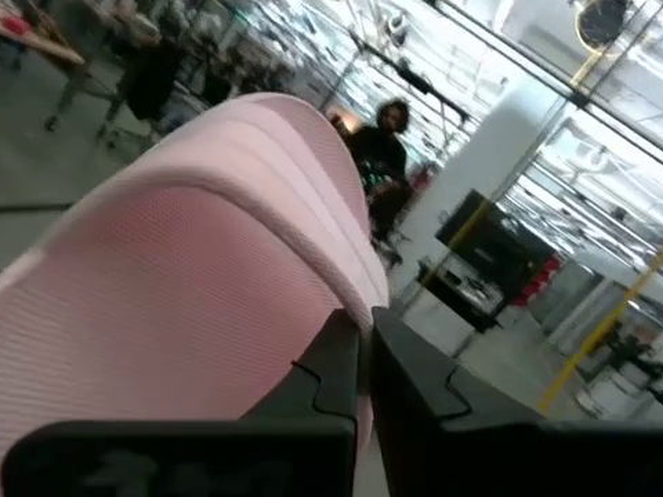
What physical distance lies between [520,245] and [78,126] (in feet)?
11.339

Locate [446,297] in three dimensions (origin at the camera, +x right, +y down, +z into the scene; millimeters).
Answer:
(683, 292, 2677)

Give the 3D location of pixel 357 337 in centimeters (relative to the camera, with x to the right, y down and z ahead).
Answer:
(0.5, 1.7, 8.7)

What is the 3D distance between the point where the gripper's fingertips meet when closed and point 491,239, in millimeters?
2582

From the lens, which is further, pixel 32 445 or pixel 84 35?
pixel 84 35

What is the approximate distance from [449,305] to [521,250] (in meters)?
0.515

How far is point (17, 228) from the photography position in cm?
212.9

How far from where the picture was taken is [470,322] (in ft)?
8.665

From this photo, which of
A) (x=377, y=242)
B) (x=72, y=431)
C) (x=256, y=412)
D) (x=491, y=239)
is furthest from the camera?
(x=377, y=242)

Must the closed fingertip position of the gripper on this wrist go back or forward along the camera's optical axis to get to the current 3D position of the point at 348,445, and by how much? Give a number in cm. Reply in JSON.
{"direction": "back", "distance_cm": 7.3}

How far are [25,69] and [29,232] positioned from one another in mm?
2559

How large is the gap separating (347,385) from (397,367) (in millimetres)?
12

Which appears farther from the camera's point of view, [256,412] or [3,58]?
[3,58]

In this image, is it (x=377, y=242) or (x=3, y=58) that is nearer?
(x=377, y=242)

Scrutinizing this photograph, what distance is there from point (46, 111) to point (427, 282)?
3224mm

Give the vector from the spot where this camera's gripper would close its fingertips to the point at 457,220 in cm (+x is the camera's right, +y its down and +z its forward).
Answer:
(71.3, -18.0, 246.7)

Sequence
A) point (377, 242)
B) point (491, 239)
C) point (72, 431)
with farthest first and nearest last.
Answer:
point (377, 242) → point (491, 239) → point (72, 431)

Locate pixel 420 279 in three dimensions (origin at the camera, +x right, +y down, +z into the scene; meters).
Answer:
(0.539, 0.190, 2.738)

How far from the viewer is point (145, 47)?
331.0 cm

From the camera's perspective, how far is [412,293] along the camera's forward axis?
9.940 ft

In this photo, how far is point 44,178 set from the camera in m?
2.656

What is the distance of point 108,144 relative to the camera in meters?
3.657

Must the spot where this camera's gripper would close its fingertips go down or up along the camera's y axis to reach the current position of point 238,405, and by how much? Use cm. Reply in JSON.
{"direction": "down", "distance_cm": 3.4}

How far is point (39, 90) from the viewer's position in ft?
12.110

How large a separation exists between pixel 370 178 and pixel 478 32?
1214mm

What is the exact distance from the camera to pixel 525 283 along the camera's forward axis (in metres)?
2.479

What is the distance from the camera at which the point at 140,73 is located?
337.3 centimetres
